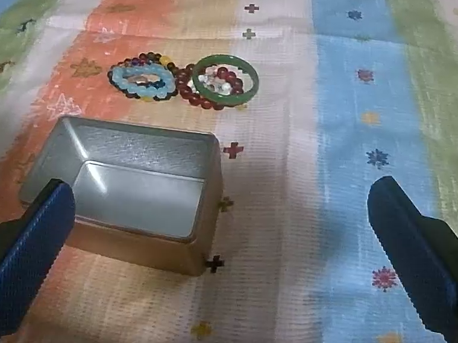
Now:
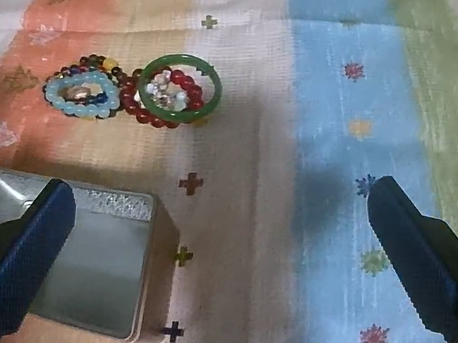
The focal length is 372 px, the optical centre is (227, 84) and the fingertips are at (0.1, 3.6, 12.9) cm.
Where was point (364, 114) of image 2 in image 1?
[373, 108]
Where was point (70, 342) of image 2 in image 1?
[118, 275]
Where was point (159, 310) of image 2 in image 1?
[205, 246]
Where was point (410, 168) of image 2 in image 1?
[411, 149]
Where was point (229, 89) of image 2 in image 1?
[265, 84]
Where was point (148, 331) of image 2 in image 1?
[195, 262]
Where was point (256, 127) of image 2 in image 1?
[287, 112]
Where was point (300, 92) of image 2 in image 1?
[322, 89]
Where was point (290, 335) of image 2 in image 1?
[314, 269]
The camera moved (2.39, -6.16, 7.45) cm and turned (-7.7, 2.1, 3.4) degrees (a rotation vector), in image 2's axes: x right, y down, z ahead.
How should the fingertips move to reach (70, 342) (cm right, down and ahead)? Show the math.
In image 1: (118, 275)
Lens distortion: too large to triangulate
Depth by eye ≈ 19.7 cm
Right of the camera ≈ -11.1 cm
Down from the camera ≈ 18.3 cm
Offset = (right, down, depth) − fingertips = (-11.1, 18.3, 19.7) − (0.1, 3.6, 12.9) = (-11.2, 14.7, 6.8) cm
Between the fingers? no
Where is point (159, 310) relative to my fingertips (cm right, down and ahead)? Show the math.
In image 1: (205, 246)
Lens distortion: too large to triangulate
Depth by eye ≈ 19.9 cm
Right of the camera ≈ -4.2 cm
Down from the camera ≈ 14.3 cm
Offset = (right, down, depth) − fingertips = (-4.2, 14.3, 19.9) − (0.1, 3.6, 12.9) = (-4.3, 10.7, 7.0) cm
Between the fingers? no
